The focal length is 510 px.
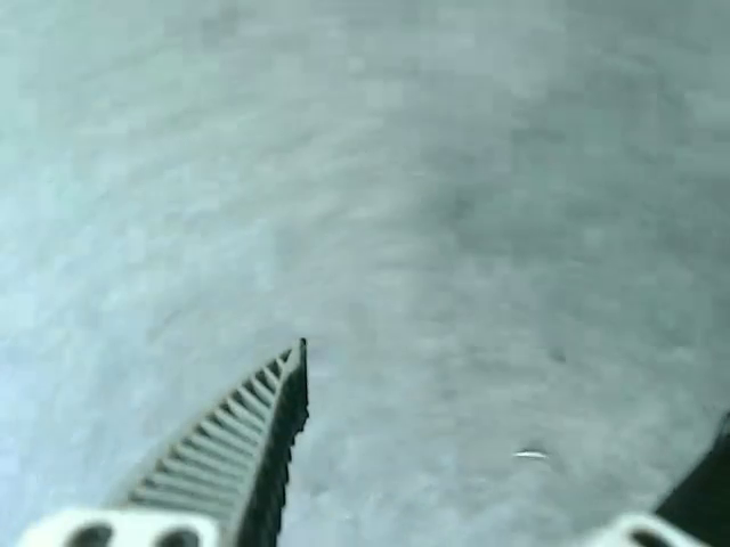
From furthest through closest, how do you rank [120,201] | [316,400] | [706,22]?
[120,201] > [316,400] > [706,22]

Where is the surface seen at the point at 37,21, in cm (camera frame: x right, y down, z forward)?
(-17.1, -13.3, 26.8)

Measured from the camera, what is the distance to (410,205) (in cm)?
20.4

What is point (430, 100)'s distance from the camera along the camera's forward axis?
0.202m

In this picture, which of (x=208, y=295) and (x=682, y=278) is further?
(x=208, y=295)

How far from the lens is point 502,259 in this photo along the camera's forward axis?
19.3 centimetres

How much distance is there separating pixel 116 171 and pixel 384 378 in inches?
6.45

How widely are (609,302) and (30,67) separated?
300 millimetres

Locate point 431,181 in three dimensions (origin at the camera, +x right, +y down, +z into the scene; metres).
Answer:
(0.027, -0.036, 0.202)

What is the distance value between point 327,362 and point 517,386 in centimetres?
7.6

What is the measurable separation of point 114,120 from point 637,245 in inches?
9.32

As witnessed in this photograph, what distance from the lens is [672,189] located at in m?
0.176

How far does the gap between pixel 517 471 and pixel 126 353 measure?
0.601 ft

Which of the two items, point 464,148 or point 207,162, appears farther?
point 207,162

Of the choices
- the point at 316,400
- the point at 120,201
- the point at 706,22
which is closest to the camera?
the point at 706,22

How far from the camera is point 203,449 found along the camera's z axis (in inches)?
3.50

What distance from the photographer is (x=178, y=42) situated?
240mm

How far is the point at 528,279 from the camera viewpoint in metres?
0.190

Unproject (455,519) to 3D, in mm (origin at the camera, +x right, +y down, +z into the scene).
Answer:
(35, 94, 198)

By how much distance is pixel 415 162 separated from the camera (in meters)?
0.204

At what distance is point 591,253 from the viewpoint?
18.4 centimetres

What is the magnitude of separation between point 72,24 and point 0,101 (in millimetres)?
61

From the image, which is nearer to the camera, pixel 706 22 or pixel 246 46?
pixel 706 22
